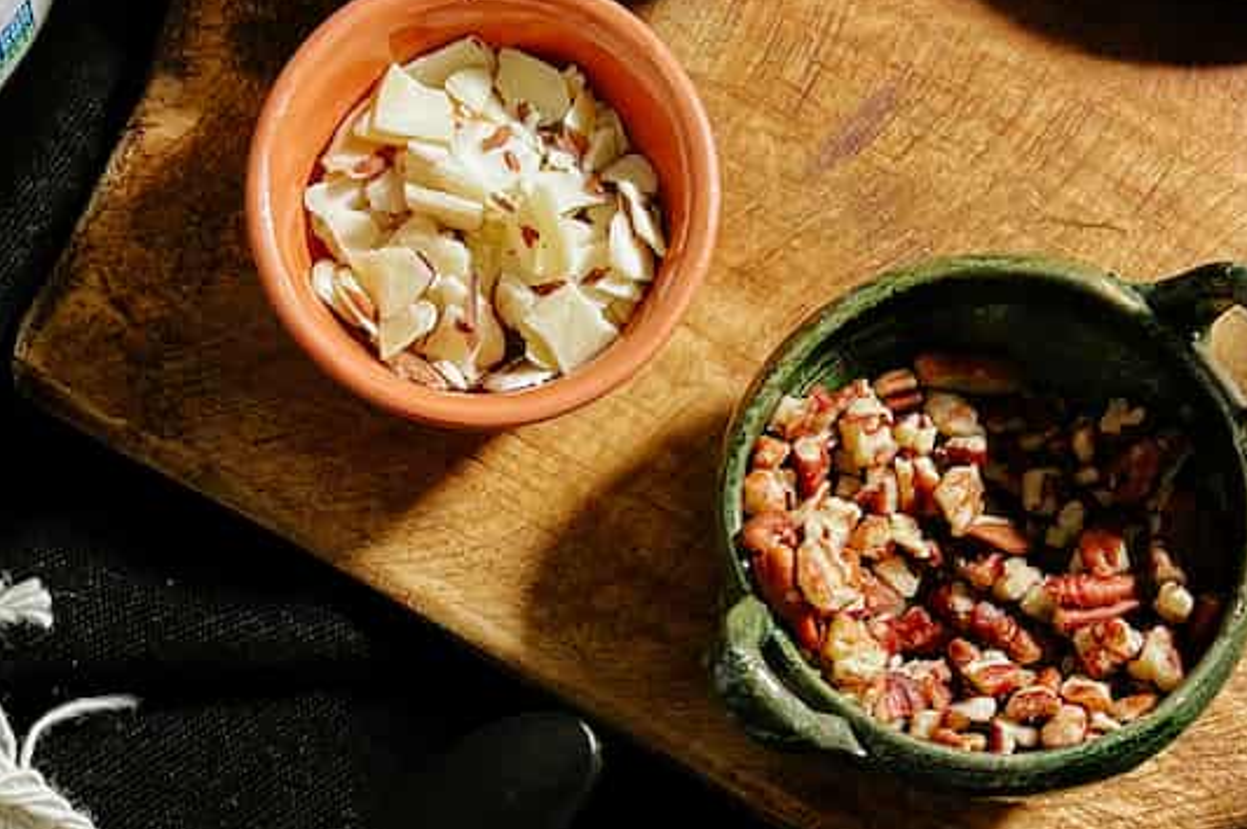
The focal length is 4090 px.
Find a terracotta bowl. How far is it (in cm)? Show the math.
Location: (420, 33)
Endpoints: (244, 228), (702, 108)
Apparent size = √((702 - 244)² + (228 - 108)²) = 473 px
Physical size ≈ 7.4 cm
Depth = focal length · physical size / apparent size = 4090 · 7.4 / 473 = 64.0 cm
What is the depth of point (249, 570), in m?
0.678
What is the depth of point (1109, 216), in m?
0.665
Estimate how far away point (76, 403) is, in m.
0.669
